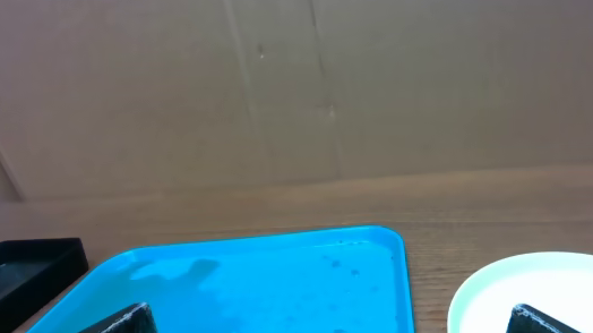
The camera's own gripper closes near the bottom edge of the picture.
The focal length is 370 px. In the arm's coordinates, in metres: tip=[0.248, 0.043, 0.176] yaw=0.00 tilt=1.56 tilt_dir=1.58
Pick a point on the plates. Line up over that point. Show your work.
Plates: pixel (570, 302)
Going straight down, the gripper lands: below the image
Offset right in the image ≈ 0.173 m
Offset up in the image ≈ 0.167 m
Image right, in the arm's axes = (cos(yaw), sin(yaw)) = (cos(0.00), sin(0.00)) = (1.000, 0.000)
Image up, in the arm's axes = (-sin(yaw), cos(yaw)) = (0.000, 1.000)
Move = offset right × image right + offset up × image up = 0.173 × (1.000, 0.000) + 0.167 × (0.000, 1.000) = (0.173, 0.167) m
Goal = tip + move = (0.248, 0.043) + (0.173, 0.167) = (0.421, 0.210) m
Length of the move = √(0.173² + 0.167²) = 0.240 m
Already lined up (within 0.02 m)? 0.240 ≥ 0.02, so no
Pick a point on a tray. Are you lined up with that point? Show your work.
Tray: pixel (242, 307)
Going straight down, the gripper lands: below the image
Offset right in the image ≈ -0.129 m
Offset up in the image ≈ 0.229 m
Image right, in the arm's axes = (cos(yaw), sin(yaw)) = (cos(0.00), sin(0.00)) = (1.000, 0.000)
Image up, in the arm's axes = (-sin(yaw), cos(yaw)) = (0.000, 1.000)
Move = offset right × image right + offset up × image up = -0.129 × (1.000, 0.000) + 0.229 × (0.000, 1.000) = (-0.129, 0.229) m
Goal = tip + move = (0.248, 0.043) + (-0.129, 0.229) = (0.119, 0.272) m
Length of the move = √((-0.129)² + 0.229²) = 0.263 m
Lined up (within 0.02 m)? 0.263 ≥ 0.02, so no
